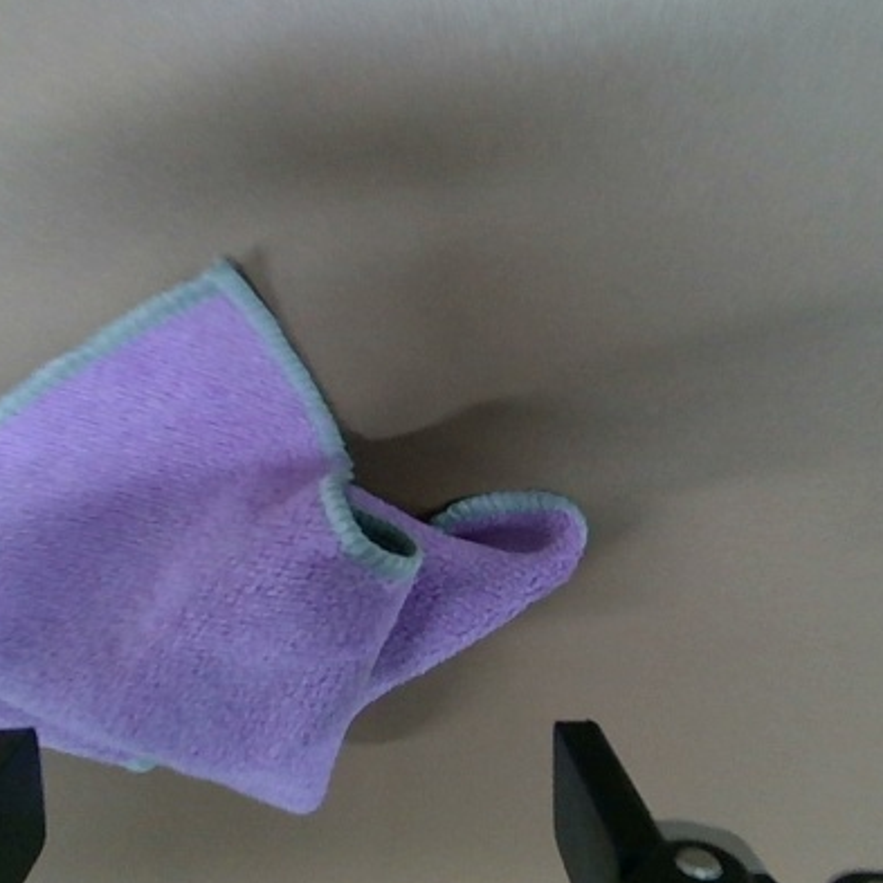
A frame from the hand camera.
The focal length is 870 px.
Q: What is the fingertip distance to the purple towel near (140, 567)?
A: ~7.9 cm
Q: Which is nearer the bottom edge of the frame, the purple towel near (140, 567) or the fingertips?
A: the fingertips
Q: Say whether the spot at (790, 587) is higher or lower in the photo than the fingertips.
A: higher
